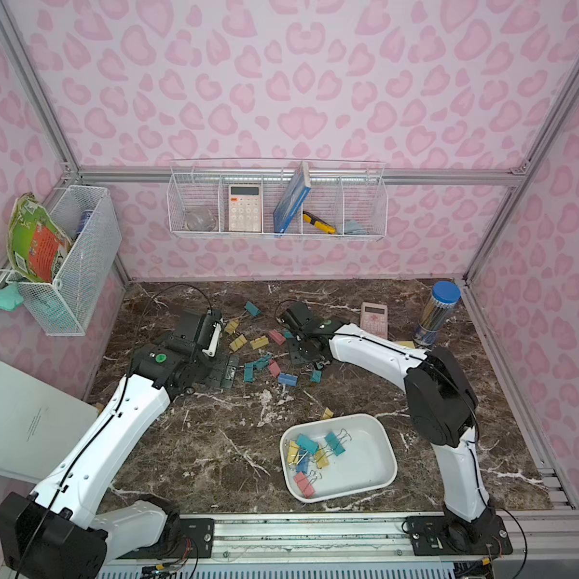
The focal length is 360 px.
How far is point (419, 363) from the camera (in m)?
0.559
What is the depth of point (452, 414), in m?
0.544
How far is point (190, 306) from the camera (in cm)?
117.0
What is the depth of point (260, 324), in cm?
111.3
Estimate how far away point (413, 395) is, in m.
0.537
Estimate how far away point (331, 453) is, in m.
0.856
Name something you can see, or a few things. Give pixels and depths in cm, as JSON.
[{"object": "pencil jar blue lid", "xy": [445, 294], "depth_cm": 92.7}]
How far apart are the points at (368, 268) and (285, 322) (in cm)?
56.8
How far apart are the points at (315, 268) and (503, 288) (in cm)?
58.5
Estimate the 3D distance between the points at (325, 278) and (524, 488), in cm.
78.2
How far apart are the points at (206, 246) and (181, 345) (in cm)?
65.3
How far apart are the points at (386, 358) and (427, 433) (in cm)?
12.8
